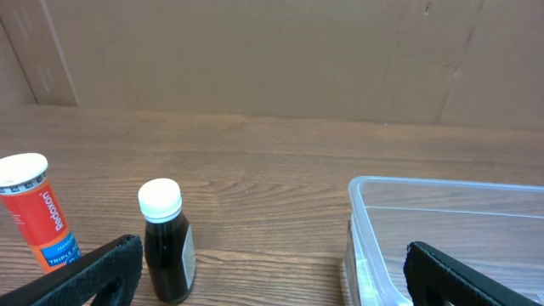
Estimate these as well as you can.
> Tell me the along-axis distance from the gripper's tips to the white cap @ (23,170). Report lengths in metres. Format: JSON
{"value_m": 0.089}
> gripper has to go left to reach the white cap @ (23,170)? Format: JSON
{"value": true}
